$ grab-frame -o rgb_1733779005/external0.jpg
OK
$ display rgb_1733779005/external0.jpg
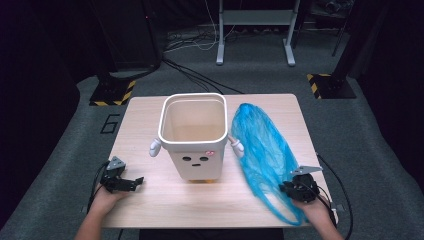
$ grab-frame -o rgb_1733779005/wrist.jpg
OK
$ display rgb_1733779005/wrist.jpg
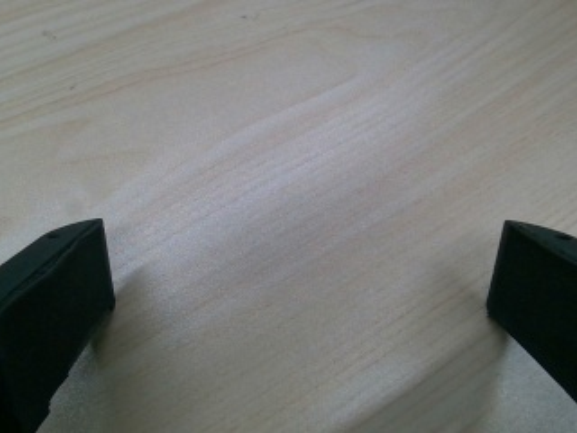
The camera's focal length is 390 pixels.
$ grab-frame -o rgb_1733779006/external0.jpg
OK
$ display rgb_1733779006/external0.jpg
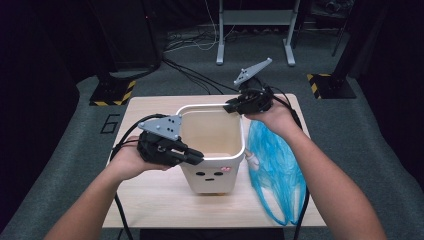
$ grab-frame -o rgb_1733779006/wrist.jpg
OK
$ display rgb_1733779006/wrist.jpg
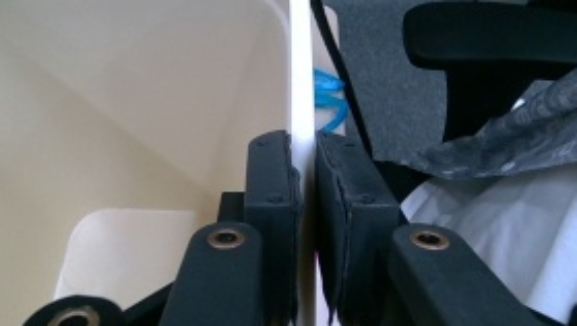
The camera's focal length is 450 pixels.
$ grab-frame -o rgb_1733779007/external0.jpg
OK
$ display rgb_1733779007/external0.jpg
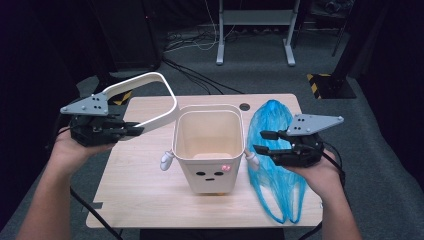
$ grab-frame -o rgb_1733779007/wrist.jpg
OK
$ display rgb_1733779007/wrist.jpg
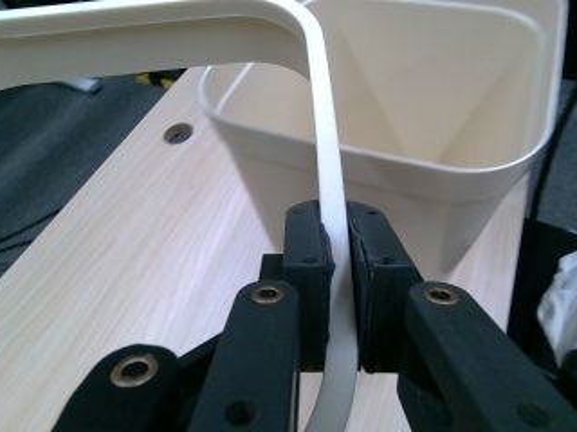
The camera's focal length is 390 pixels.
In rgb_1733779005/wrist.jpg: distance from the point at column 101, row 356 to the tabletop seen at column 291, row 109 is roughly 0.088 m
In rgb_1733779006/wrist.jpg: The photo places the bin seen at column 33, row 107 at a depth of 0.225 m.
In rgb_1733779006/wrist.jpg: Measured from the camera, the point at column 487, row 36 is 0.453 m away.
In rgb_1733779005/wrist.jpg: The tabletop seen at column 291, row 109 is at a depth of 0.125 m.
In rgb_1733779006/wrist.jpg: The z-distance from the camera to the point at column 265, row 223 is 0.079 m.
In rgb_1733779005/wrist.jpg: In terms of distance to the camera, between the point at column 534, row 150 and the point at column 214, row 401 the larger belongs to the point at column 534, row 150.
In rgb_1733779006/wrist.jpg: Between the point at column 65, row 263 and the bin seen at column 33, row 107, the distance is 0.129 m.
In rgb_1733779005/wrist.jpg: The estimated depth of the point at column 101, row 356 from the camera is 0.091 m.
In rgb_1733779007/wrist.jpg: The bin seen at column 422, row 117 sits 0.329 m from the camera.
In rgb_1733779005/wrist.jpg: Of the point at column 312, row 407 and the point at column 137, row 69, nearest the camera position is the point at column 312, row 407.
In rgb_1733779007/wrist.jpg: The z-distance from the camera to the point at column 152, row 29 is 0.155 m.
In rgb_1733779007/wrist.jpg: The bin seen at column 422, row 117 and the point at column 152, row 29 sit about 0.242 m from each other.
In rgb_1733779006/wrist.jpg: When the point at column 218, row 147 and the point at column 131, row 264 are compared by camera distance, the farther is the point at column 131, row 264.
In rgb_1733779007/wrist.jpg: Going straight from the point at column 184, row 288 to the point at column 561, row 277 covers 0.448 m.
